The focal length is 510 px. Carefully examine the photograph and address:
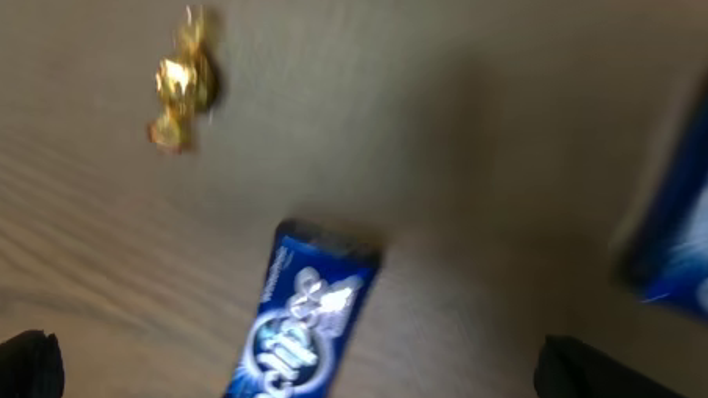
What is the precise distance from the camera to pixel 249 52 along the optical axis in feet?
0.61

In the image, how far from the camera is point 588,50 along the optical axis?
0.17m

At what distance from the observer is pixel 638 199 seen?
0.594 feet

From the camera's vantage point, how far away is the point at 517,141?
0.597 ft

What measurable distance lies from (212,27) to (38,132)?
0.293 ft

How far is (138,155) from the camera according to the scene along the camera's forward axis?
20.0 centimetres

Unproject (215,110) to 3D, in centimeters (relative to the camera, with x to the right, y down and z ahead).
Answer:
(-5.4, -3.4, 19.3)

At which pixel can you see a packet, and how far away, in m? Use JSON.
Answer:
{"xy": [299, 339], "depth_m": 0.184}

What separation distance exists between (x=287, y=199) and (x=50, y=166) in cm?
10.4

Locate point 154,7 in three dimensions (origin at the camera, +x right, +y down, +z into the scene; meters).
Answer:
(-0.077, -0.074, 0.189)

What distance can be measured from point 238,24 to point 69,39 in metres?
0.07

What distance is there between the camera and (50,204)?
0.21m

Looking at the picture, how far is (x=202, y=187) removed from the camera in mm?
199

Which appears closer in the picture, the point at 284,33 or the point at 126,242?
the point at 284,33

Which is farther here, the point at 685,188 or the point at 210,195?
the point at 210,195

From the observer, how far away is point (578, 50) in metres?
0.17

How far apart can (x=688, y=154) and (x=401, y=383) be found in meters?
0.13
